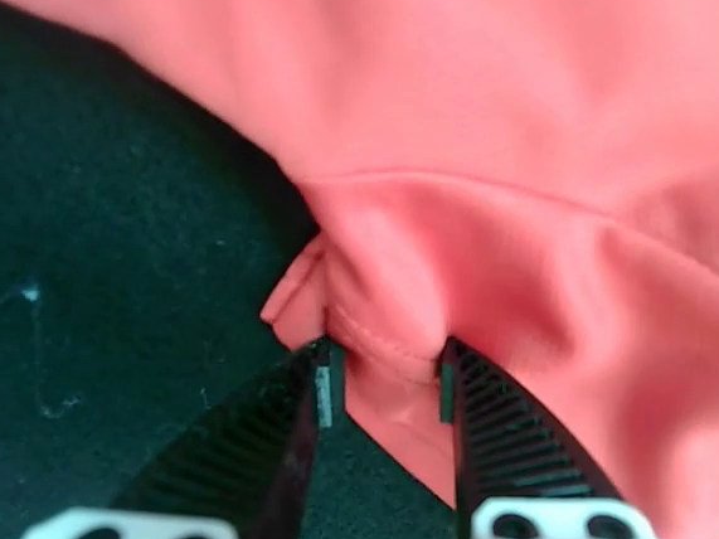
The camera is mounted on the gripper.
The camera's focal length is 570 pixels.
> Please determine whether the spot at pixel (x=603, y=515) is closer to the camera than the spot at pixel (x=37, y=267). True or false?
true
> Please determine whether the spot at pixel (x=158, y=126) is closer to the camera than the spot at pixel (x=545, y=481). True or false?
false
> Distance, the spot at pixel (x=655, y=296) to the spot at pixel (x=545, y=481) (cm)? Round it. Just the number.
5
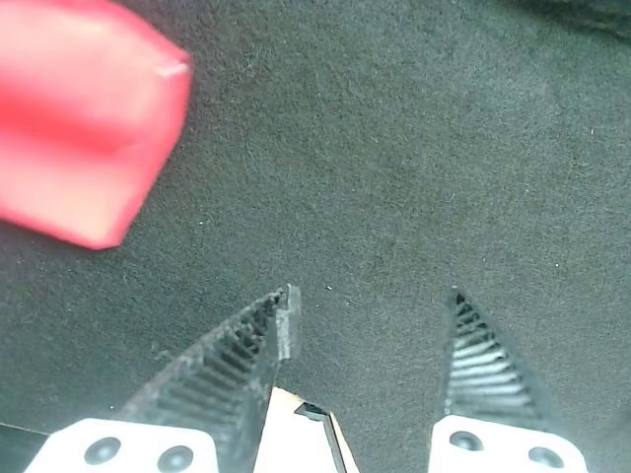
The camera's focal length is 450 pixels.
> Please determine whether the spot at pixel (x=335, y=443) is closer to the camera than the spot at pixel (x=173, y=149). True or false?
false
> Please determine whether the spot at pixel (x=540, y=55) is closer to the camera than the spot at pixel (x=223, y=424). True or false?
false
> Distance, the spot at pixel (x=335, y=443) to the spot at pixel (x=173, y=149) (cm)? Round it. Just the number.
16
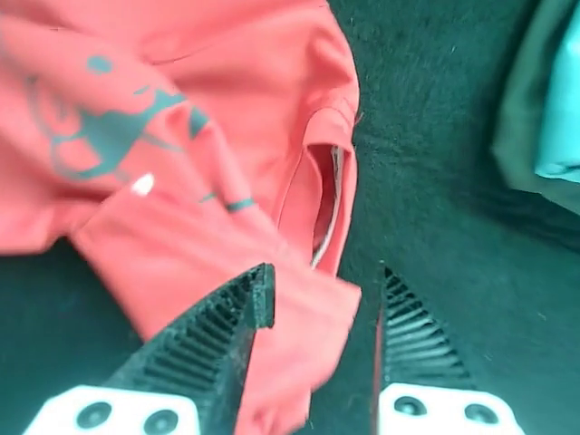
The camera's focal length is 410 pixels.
> Please determine whether the spot at pixel (x=485, y=420) is closer to the camera than the spot at pixel (x=379, y=45). True or false?
true
> Please determine whether the spot at pixel (x=463, y=130) is closer to the camera than the spot at pixel (x=394, y=321). True or false?
false
> Distance, the spot at pixel (x=463, y=130) to the spot at pixel (x=379, y=45) (cm)? Round it. Just the number.
6
